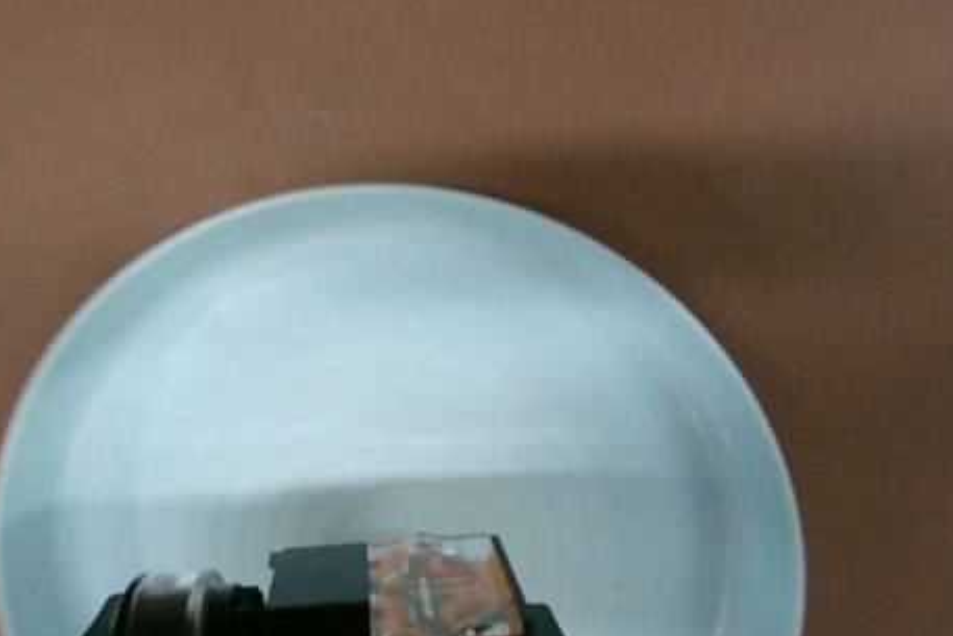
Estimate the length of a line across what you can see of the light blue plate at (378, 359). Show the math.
True size ≈ 16.9 cm
Edges: (17, 409), (790, 493)
Size in pixels = √((790 - 17)² + (493 - 409)²) = 778 px
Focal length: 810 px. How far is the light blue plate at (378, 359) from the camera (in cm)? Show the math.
Depth = focal length × true size / size in pixels = 810 × 16.9 / 778 = 17.6 cm
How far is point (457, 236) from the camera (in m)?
0.173
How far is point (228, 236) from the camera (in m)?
0.174
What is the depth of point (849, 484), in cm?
18.6
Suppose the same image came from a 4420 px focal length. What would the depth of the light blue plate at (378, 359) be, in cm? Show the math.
Depth = focal length × true size / size in pixels = 4420 × 16.9 / 778 = 96.0 cm
